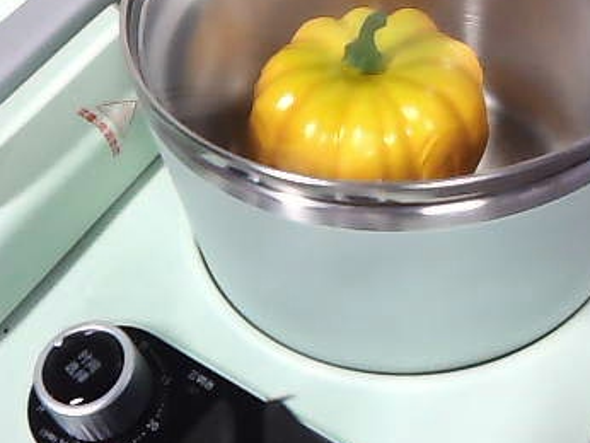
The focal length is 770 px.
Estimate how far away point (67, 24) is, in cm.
26.4
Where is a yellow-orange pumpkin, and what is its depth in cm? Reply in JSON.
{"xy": [369, 97], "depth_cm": 23.8}
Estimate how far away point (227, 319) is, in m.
0.264
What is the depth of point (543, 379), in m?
0.233
